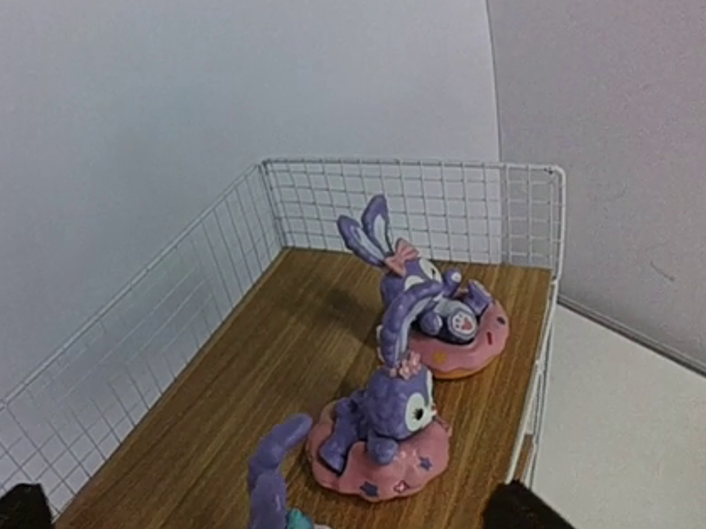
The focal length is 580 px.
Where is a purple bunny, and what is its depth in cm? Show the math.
Position in the image: (451, 311)
Opposite edges: (347, 217), (475, 334)
Apparent span = √((475 - 347)² + (334 - 217)²) = 173 px
Real span ≈ 8.4 cm
Depth = focal length × real span / apparent span = 580 × 8.4 / 173 = 28.2 cm
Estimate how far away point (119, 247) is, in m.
0.575
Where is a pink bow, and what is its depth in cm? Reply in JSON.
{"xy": [404, 250], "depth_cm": 28.1}
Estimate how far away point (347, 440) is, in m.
0.226
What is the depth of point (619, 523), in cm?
51.7
